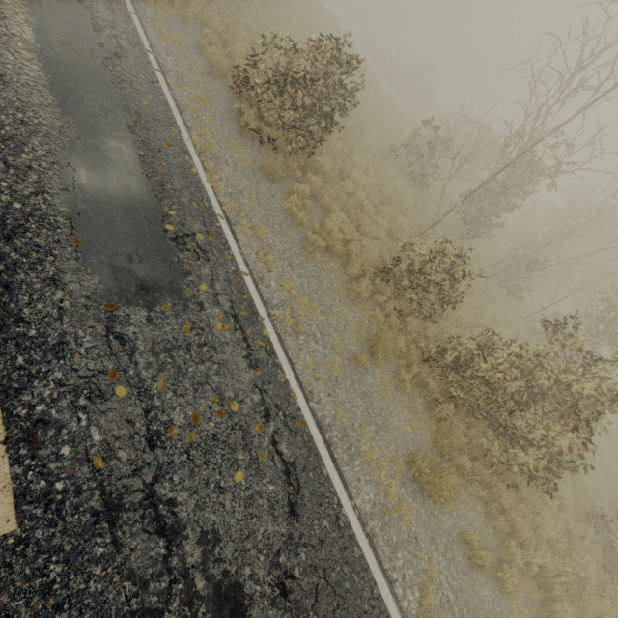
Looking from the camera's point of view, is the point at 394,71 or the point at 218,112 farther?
the point at 394,71

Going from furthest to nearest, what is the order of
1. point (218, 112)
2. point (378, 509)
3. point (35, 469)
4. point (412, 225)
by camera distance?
point (412, 225) > point (218, 112) > point (378, 509) > point (35, 469)

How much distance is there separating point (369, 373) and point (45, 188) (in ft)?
21.3

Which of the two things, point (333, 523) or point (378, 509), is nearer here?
point (333, 523)

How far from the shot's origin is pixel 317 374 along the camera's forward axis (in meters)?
5.89

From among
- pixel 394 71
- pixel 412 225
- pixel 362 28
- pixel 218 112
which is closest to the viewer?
pixel 218 112

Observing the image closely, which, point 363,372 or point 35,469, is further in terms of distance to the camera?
point 363,372

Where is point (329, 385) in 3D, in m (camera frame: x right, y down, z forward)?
(0.40, 1.49, 6.02)

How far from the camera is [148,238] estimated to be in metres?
5.09

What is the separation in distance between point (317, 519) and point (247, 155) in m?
8.48

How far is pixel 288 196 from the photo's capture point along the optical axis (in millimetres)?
8617

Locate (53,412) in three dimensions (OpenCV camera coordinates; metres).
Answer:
(-2.72, 1.11, 3.29)

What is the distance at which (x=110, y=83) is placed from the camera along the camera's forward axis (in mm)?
6480

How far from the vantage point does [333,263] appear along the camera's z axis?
8.23 metres

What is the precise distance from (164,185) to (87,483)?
16.4 feet

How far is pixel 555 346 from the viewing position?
22.6 feet

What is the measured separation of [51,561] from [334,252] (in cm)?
726

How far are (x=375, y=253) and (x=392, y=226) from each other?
2.36 m

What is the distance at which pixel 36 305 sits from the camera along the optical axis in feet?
12.1

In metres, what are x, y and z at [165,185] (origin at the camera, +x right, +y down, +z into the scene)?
(-2.75, -2.36, 5.92)

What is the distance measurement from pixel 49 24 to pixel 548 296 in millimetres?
24327

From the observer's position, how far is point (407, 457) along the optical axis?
6.21m

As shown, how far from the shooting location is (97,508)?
312cm
